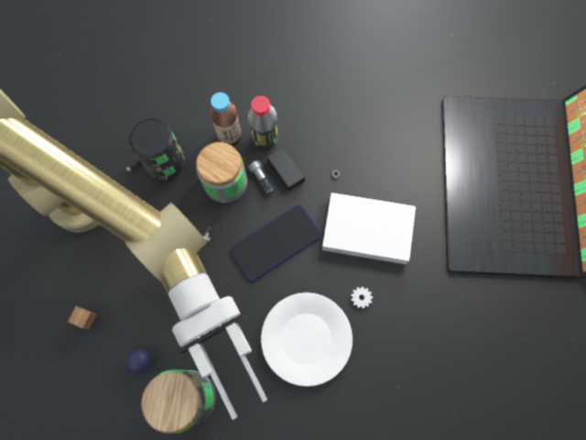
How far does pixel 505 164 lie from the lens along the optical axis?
3.264ft

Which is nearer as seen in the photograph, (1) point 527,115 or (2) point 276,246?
(2) point 276,246

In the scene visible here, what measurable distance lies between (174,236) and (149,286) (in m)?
0.22

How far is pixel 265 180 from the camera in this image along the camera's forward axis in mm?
983

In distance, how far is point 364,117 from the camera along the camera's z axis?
1038mm

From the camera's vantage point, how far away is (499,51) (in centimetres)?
107.6

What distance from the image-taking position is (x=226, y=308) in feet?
2.48

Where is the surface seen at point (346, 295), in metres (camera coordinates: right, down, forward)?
(0.094, 0.133, 0.942)

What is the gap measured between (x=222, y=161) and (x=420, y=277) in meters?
0.40

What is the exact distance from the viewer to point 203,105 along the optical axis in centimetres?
104.7

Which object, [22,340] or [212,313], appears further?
[22,340]

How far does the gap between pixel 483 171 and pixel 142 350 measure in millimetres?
687

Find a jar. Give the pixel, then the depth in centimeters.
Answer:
[178, 401], 75.4 centimeters

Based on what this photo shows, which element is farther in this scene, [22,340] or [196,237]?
[22,340]

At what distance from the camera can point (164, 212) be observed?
0.79 m

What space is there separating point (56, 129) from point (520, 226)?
89.1 cm

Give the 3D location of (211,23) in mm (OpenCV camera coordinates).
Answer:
(-167, -404, 1100)

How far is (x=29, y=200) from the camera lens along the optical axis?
2.689ft
